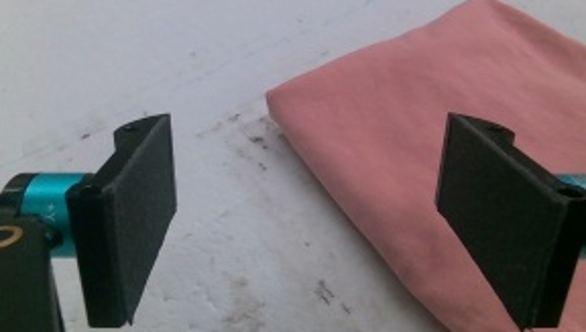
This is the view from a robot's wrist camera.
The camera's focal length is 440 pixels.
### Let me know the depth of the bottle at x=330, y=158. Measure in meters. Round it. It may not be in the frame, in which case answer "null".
null

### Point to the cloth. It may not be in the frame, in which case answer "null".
x=487, y=88

